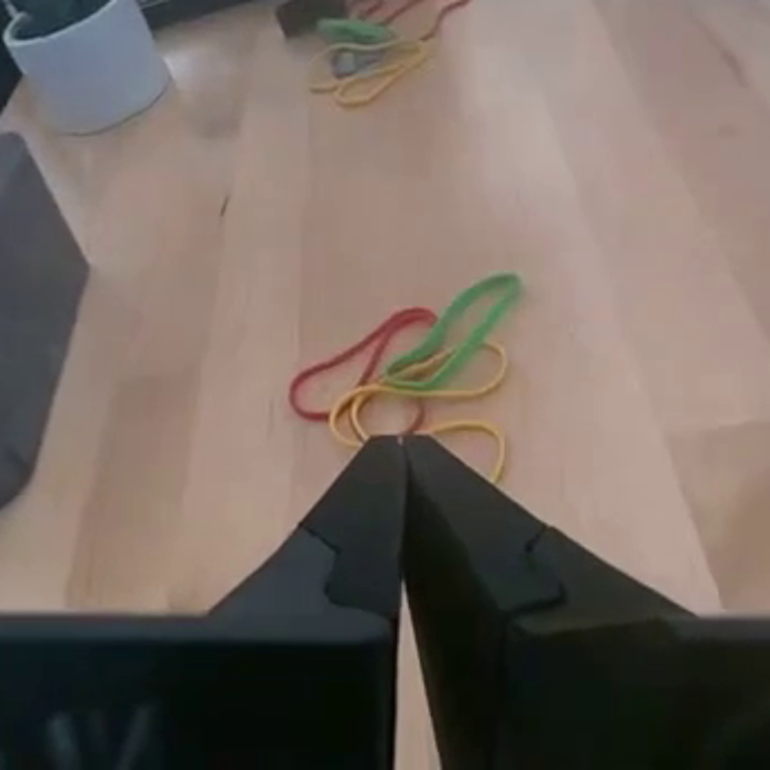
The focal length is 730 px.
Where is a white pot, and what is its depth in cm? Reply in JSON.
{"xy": [94, 68], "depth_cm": 50.2}
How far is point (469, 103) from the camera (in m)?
0.426
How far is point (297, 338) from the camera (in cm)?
33.9
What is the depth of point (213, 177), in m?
0.452
